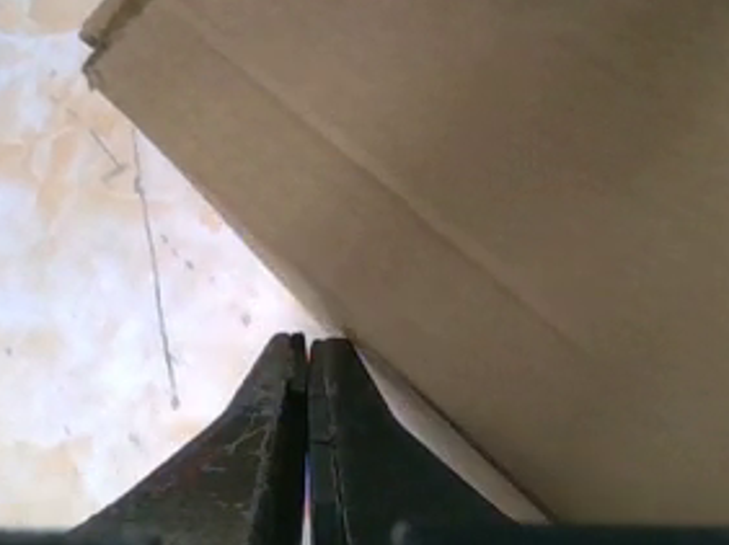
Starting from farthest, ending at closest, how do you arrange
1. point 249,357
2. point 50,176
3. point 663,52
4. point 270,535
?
point 50,176
point 249,357
point 663,52
point 270,535

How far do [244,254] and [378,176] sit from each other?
77mm

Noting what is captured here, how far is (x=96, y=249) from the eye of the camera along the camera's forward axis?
0.730ft

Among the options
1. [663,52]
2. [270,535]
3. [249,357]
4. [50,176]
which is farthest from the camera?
[50,176]

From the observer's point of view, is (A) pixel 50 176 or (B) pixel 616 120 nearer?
(B) pixel 616 120

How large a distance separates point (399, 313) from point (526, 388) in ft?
0.064

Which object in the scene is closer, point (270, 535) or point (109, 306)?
point (270, 535)

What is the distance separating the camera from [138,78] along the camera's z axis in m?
0.149

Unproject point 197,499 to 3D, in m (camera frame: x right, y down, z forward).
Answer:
(-0.015, 0.020, 0.089)

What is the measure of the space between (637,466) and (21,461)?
13.9 centimetres

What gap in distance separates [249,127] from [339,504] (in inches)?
2.68

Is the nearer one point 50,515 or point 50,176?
point 50,515

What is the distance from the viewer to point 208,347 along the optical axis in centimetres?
20.5

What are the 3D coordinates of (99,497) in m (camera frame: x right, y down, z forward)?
(-0.054, 0.045, 0.204)

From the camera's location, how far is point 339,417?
0.370 feet

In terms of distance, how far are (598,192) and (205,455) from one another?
0.061m

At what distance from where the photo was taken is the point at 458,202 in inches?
5.25

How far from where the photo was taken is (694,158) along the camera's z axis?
5.04 inches

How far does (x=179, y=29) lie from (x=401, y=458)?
7.6 centimetres

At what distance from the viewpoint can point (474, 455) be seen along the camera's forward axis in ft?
0.446

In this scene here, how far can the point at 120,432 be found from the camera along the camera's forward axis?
207mm

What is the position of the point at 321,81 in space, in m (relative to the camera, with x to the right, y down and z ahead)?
(-0.006, -0.026, 0.137)

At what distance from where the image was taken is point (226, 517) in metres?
0.085
